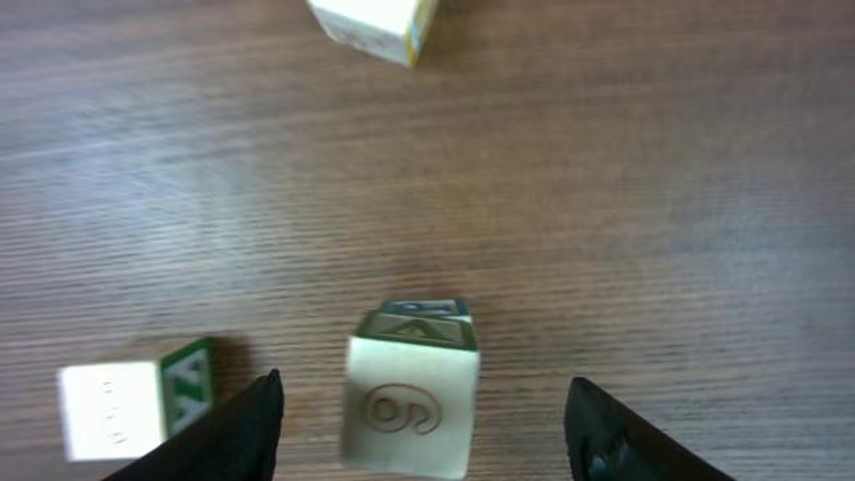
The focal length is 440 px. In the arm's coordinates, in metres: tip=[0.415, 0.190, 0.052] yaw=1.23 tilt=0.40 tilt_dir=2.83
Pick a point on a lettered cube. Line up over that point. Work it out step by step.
Lettered cube: pixel (135, 394)
Going straight down, the gripper lands at: (422, 398)
Error right in the picture ≈ -0.086 m
Error up in the picture ≈ -0.014 m
Picture right, in the arm's axes = (cos(yaw), sin(yaw)) = (cos(1.23), sin(1.23)) = (0.334, 0.942)
Picture up, in the arm's axes = (-sin(yaw), cos(yaw)) = (-0.942, 0.334)
Move = error right * picture right + error up * picture up = -0.086 * (0.334, 0.942) + (-0.014) * (-0.942, 0.334) = (-0.016, -0.086) m
Goal = tip + move = (0.415, 0.190) + (-0.016, -0.086) = (0.399, 0.104) m
Length of the move = sqrt((-0.016)^2 + (-0.086)^2) = 0.087 m
Lined up before moving (within 0.02 m)? 0.087 >= 0.02, so no
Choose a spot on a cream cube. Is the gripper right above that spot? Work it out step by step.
Cream cube: pixel (414, 358)
Going straight down, the gripper lands at: (422, 398)
Error right in the picture ≈ -0.001 m
Error up in the picture ≈ 0.009 m
Picture right, in the arm's axes = (cos(yaw), sin(yaw)) = (cos(1.23), sin(1.23)) = (0.334, 0.942)
Picture up, in the arm's axes = (-sin(yaw), cos(yaw)) = (-0.942, 0.334)
Move = error right * picture right + error up * picture up = -0.001 * (0.334, 0.942) + 0.009 * (-0.942, 0.334) = (-0.009, 0.002) m
Goal = tip + move = (0.415, 0.190) + (-0.009, 0.002) = (0.406, 0.192) m
Length of the move = sqrt((-0.009)^2 + 0.002^2) = 0.009 m
Lined up (within 0.02 m)? 0.009 < 0.02, so yes
